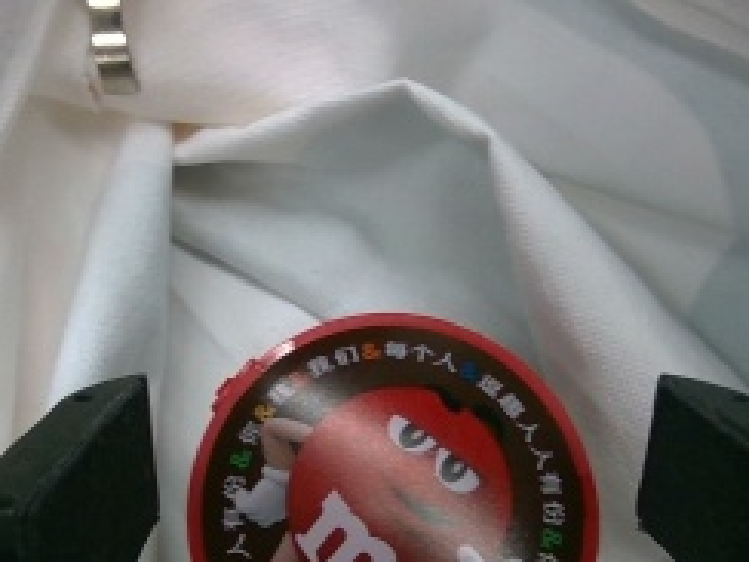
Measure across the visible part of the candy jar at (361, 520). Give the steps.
Physical size: about 6.2 cm
Edges: (191, 520), (597, 520)
Size in pixels = 597 - 191 = 406 px
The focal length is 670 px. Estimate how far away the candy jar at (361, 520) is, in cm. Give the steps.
Distance = focal length * physical size / size in pixels = 670 * 6.2 / 406 = 10.2 cm
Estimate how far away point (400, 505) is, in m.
0.101
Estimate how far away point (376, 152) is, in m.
0.158
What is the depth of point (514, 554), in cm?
9.9
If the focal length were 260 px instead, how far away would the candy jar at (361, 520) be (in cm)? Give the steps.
Distance = focal length * physical size / size in pixels = 260 * 6.2 / 406 = 4.0 cm
